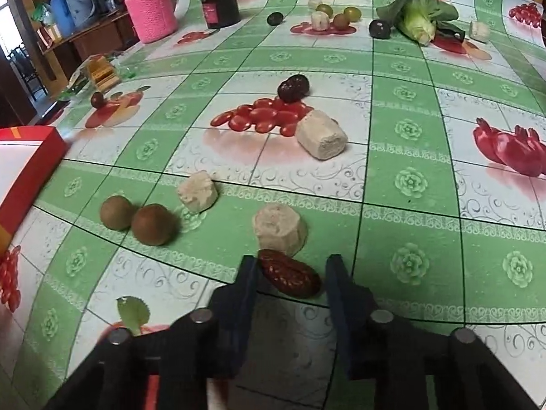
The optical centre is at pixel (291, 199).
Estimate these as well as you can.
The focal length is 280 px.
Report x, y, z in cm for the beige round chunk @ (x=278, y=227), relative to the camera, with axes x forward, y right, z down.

13.0, -0.5, 1.6

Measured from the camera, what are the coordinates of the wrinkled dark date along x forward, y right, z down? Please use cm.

11.7, 0.0, 3.5

